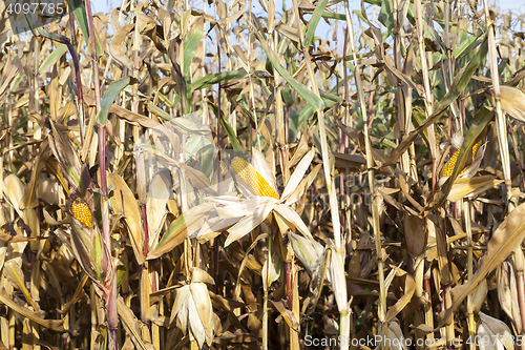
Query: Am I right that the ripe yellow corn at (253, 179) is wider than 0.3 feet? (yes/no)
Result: no
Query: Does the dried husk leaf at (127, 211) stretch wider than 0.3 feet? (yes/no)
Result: no
